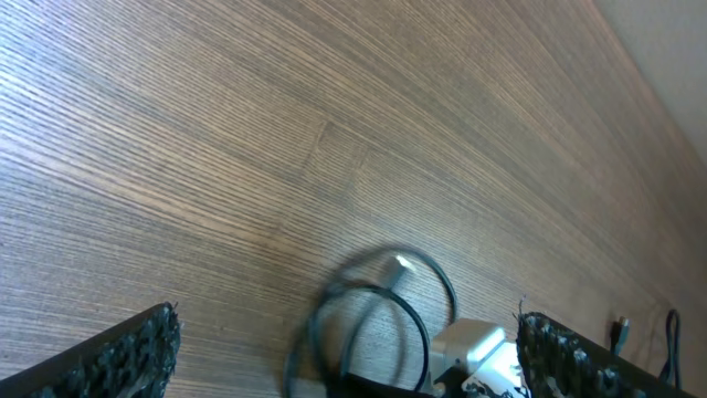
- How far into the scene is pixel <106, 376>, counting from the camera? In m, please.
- About 0.07 m
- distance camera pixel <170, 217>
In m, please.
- About 0.20 m
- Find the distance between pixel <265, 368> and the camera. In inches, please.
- About 9 in
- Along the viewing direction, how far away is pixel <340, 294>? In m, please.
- About 0.26 m
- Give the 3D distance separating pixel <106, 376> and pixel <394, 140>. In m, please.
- About 0.23 m
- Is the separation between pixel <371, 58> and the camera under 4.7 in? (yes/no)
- No
